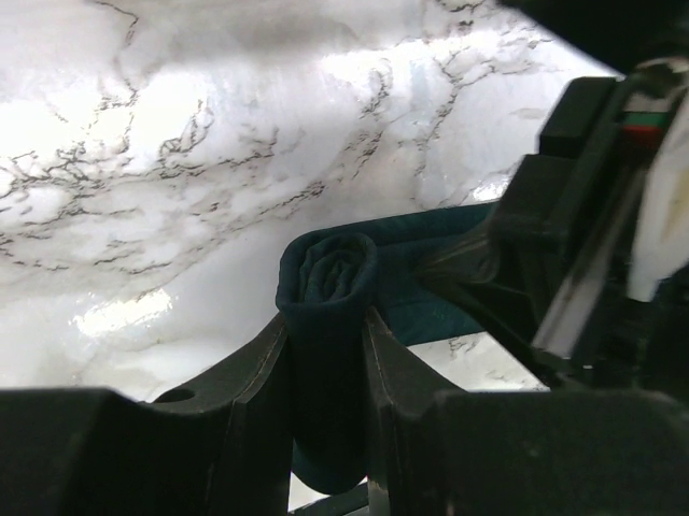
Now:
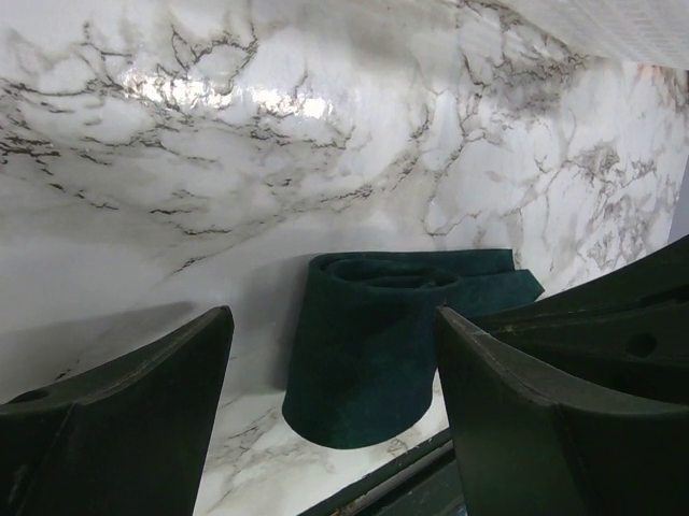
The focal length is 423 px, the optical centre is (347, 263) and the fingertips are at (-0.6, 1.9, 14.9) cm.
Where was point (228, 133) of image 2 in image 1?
[139, 182]
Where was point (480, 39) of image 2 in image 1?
out of view
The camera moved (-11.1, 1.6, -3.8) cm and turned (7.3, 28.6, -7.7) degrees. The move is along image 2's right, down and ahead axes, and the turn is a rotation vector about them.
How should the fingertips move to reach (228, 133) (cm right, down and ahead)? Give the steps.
Match in image 1: (139, 182)
Lens distortion: small
Corrected for the turn = (139, 182) rotated by (-7.3, -28.6, 7.7) degrees = (-217, 151)
Disparity in x = -217 - 228 = -445 px
Pixels from centre = -217 - 347 = -564 px
Depth = (focal length × move right - pixels from centre × move ahead) / disparity = (423 × (-11.1) - (-564) × (-3.8)) / (-445) = (-4695.3 - 2143.2) / (-445) = -6838.5 / (-445) = 15.4 cm
Right of the camera = (x - centre x) × depth / focal length = (228 - 347) × 15.4 / 423 = -4.3 cm
Down from the camera = (y - centre y) × depth / focal length = (133 - 263) × 15.4 / 423 = -4.7 cm
From the fingertips = (right, down, depth) - fingertips = (-4.3, -4.7, 15.4) - (-0.6, 1.9, 14.9) = (-3.7, -6.6, 0.5) cm
Is that point where the fingertips would close? no
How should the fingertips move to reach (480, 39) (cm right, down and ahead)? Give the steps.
Match in image 1: out of view, so can't triangulate
Depth ≈ 23.4 cm
Right of the camera ≈ 7.5 cm
Down from the camera ≈ -12.6 cm
From the fingertips = (right, down, depth) - fingertips = (7.5, -12.6, 23.4) - (-0.6, 1.9, 14.9) = (8.1, -14.5, 8.5) cm
Is that point where the fingertips would close? no
